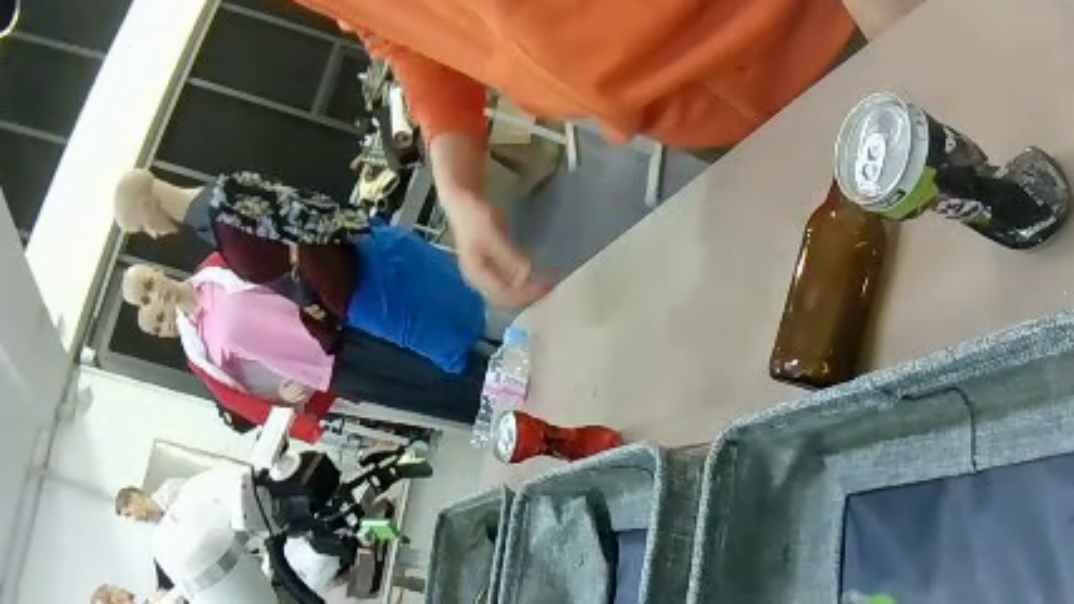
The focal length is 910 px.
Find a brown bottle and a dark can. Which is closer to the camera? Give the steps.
Brown bottle: at (826, 310), depth ≈ 55.9 cm
Dark can: at (904, 164), depth ≈ 38.8 cm
Compare the depths: 38.8 < 55.9
Answer: dark can
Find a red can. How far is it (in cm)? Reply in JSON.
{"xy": [524, 436], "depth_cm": 85.2}
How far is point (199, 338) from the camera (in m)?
2.909
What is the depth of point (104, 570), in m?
5.291
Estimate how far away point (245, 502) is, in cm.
94.7
